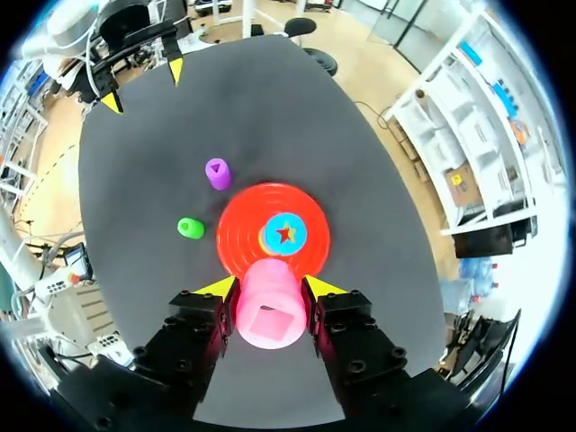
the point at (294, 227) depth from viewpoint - 19.6 cm
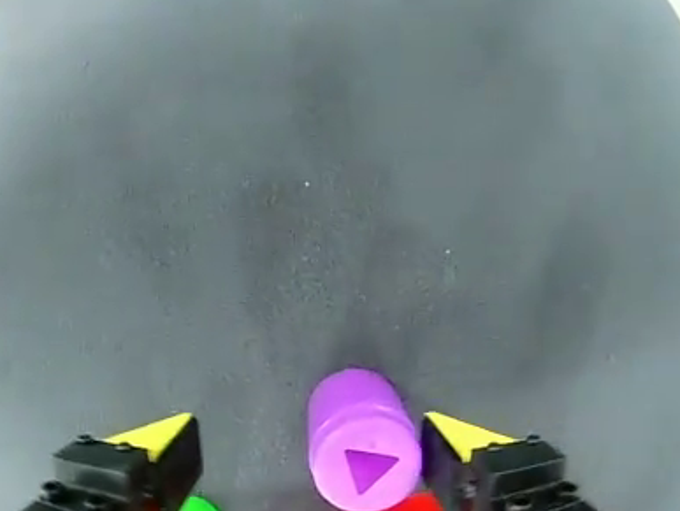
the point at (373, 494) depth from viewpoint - 8.0 cm
